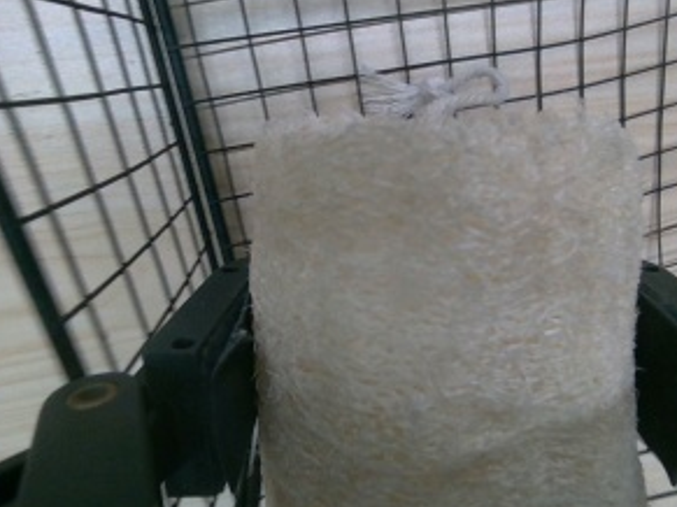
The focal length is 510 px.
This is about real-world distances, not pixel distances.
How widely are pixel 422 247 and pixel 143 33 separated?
0.106m

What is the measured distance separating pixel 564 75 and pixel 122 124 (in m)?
0.122

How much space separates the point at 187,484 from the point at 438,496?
3.5 cm

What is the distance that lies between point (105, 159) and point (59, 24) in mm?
33

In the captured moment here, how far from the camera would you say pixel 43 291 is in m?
0.064

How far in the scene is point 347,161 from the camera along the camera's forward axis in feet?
0.207

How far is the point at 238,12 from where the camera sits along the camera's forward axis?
0.424 feet

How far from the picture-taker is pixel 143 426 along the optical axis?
62 mm

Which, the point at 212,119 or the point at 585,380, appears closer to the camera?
the point at 585,380

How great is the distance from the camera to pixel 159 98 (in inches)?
5.37

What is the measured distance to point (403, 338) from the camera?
63mm

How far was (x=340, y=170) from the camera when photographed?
64 millimetres

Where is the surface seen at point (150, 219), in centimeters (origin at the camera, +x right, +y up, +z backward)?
(-5.2, 0.9, -14.6)

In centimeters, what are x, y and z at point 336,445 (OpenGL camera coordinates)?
(0.0, -2.6, -6.8)

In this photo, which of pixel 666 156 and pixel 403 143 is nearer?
pixel 403 143

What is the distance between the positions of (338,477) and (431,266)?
1.24 inches

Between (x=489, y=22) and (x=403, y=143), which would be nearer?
(x=403, y=143)

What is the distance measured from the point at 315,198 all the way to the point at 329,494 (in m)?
0.040

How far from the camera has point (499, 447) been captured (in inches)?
2.47

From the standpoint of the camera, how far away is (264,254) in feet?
0.237

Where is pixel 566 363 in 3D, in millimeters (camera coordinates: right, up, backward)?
(29, -14, -62)
